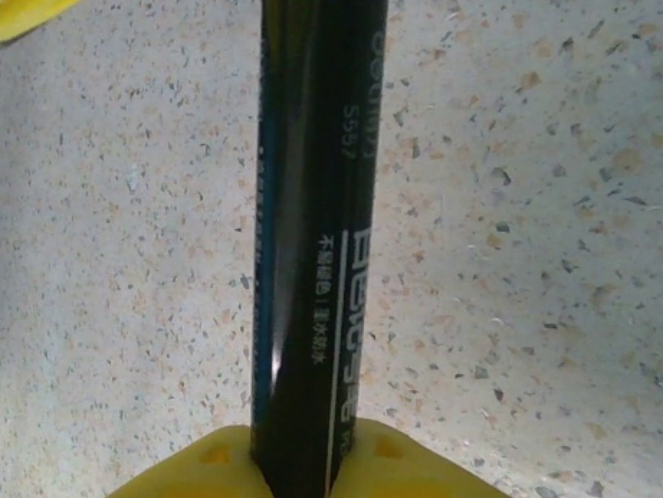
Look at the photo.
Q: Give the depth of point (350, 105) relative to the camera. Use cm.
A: 6.5 cm
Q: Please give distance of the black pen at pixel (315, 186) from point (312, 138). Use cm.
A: 0.5 cm
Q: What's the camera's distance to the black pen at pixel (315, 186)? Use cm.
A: 6.6 cm
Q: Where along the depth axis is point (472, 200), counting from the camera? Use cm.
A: 12.3 cm
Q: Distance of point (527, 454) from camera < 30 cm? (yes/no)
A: yes
